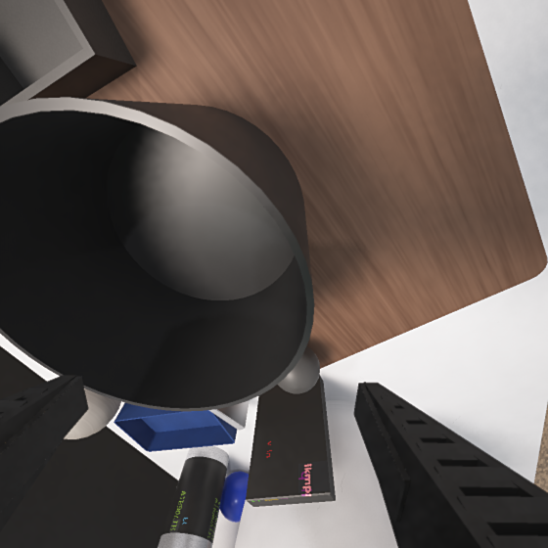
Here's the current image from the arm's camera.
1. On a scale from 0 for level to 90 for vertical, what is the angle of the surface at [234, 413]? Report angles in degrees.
89°
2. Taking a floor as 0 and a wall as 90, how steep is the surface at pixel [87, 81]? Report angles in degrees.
90°
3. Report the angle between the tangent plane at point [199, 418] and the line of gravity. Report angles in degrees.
90°
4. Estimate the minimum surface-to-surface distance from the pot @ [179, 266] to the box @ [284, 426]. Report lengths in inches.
4.6 in
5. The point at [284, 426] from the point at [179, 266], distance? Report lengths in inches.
6.7 in
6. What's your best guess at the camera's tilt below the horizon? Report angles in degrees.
58°
